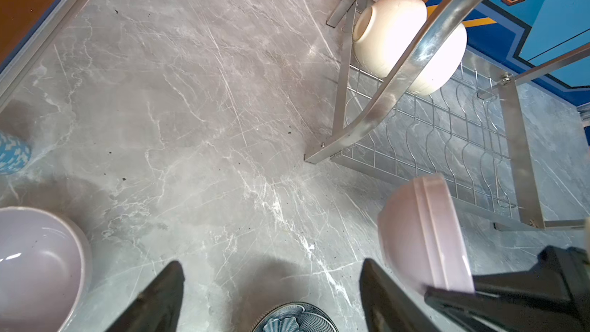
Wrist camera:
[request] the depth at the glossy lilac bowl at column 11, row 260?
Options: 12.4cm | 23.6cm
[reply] 23.6cm
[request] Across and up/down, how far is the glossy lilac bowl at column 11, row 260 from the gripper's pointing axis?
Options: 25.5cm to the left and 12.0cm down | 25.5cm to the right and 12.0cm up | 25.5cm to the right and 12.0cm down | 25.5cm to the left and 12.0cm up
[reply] 25.5cm to the left and 12.0cm down
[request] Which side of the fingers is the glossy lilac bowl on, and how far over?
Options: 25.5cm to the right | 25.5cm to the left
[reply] 25.5cm to the left
